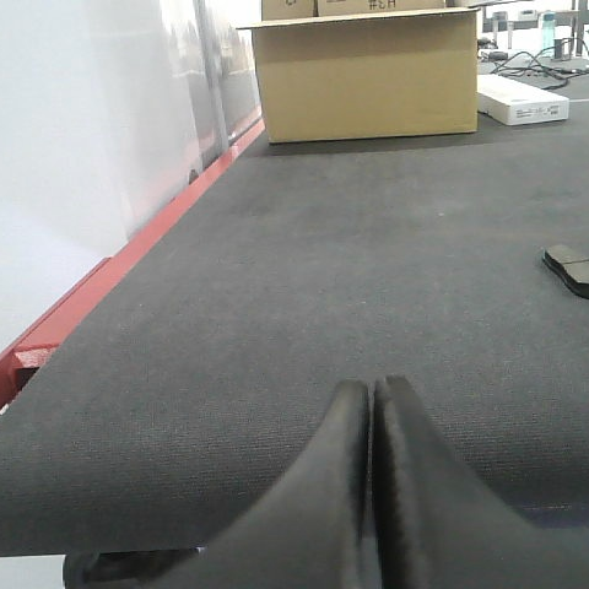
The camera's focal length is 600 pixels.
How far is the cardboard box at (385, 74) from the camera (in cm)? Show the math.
Real size ≈ 44.8 cm
Opposite edges: (259, 82), (477, 69)
Size in the image = √((477 − 259)² + (82 − 69)²) = 218 px
Distance from the camera = focal length × real size ÷ size in the image = 600 × 44.8 ÷ 218 = 123.3 cm
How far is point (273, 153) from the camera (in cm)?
124.0
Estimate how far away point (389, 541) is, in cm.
8.0
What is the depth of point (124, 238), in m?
0.818
